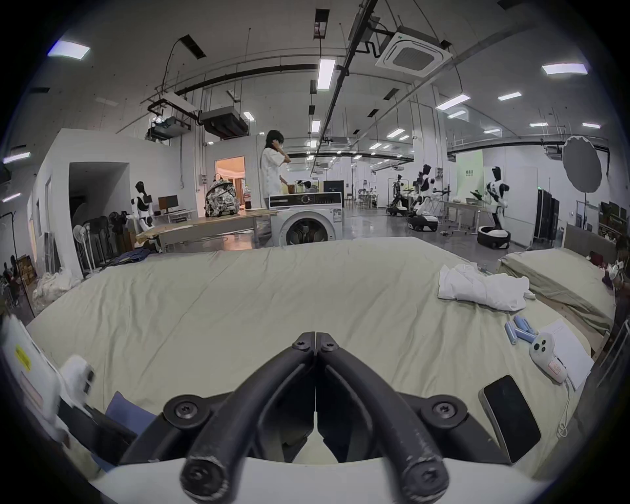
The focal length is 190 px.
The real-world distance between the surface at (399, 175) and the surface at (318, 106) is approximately fourteen feet.
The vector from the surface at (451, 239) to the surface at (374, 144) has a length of nineteen feet.
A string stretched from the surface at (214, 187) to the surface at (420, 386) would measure five feet.
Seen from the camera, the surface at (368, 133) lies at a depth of twenty-three feet.
